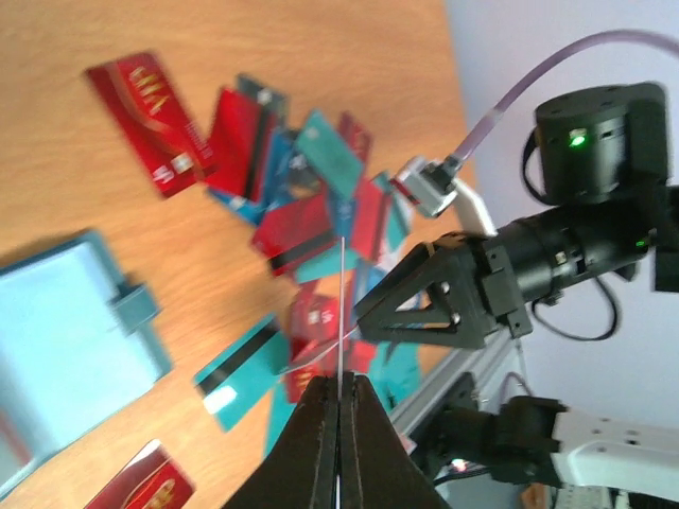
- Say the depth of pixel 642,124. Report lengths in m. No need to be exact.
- about 0.23 m
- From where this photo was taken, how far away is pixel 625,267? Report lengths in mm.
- about 280 mm
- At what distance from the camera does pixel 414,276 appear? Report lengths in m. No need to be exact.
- about 0.26 m
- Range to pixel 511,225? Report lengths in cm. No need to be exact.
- about 29 cm
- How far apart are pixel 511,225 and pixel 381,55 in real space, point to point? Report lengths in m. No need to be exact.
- about 0.31 m
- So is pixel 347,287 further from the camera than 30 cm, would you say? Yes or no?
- yes
